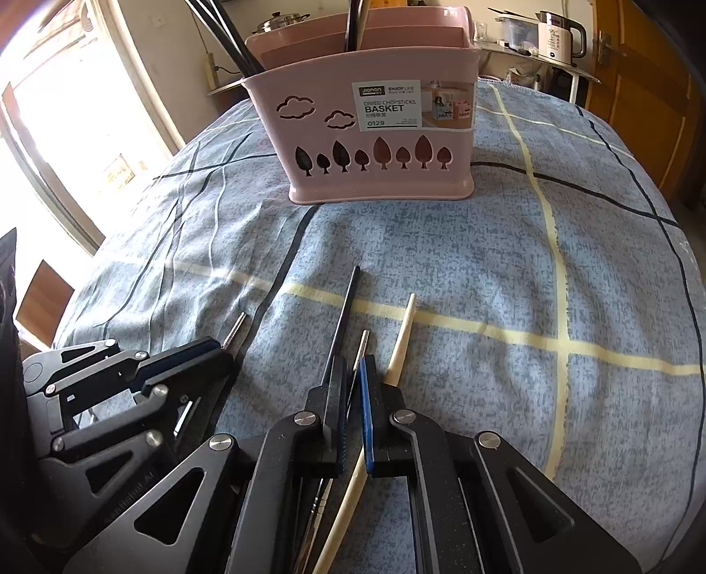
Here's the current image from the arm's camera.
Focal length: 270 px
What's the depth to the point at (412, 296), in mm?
It's roughly 139 mm from the lens.
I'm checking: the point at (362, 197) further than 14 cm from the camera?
yes
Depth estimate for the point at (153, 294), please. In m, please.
Looks like 0.185 m.
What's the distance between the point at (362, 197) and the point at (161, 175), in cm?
They're about 38.1 cm apart.
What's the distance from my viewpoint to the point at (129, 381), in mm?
It's about 99 mm away.
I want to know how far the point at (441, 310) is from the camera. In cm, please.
Close to 13.3 cm.
